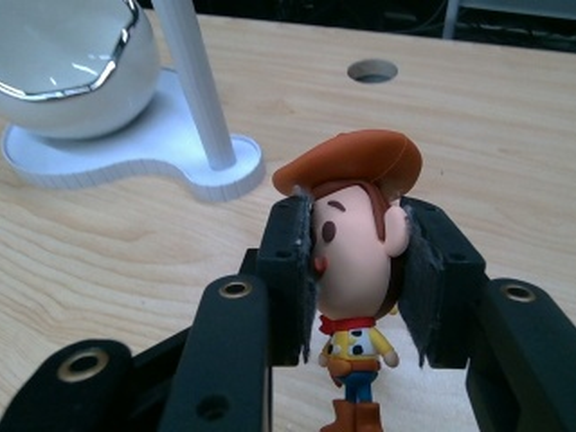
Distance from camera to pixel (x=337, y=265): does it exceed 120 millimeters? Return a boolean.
false

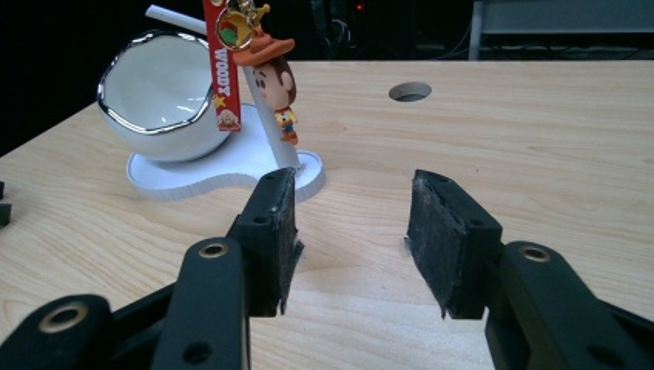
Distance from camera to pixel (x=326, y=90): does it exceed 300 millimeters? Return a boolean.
true

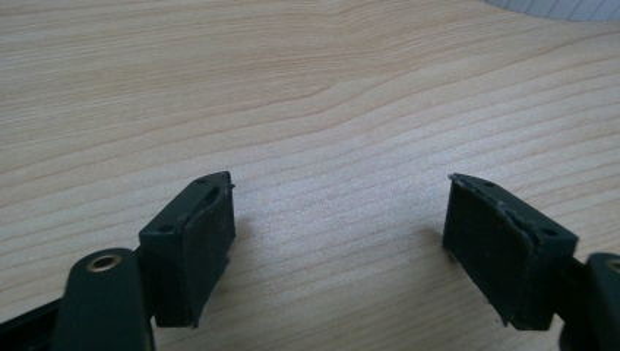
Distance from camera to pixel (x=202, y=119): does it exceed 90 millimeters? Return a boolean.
true

